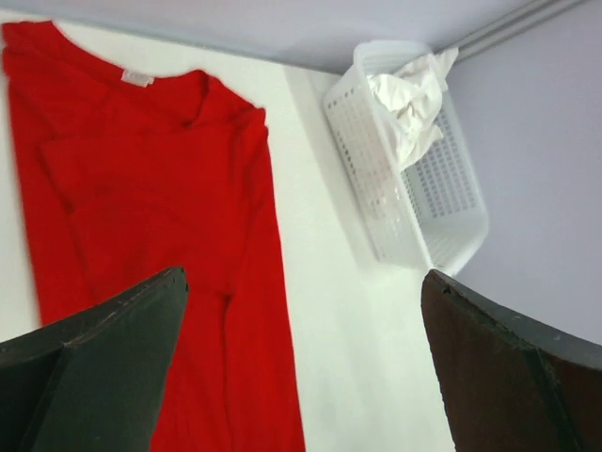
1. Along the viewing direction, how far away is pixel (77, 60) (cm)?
The camera is 37.1 cm from pixel (77, 60).
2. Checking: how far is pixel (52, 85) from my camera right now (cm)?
35.1 cm from the camera.
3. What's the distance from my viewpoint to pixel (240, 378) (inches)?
That's 16.9 in.
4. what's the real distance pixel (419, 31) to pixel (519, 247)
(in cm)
The distance is about 40.0 cm.
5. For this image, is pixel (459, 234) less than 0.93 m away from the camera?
yes
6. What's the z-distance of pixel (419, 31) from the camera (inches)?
Close to 24.3 in.
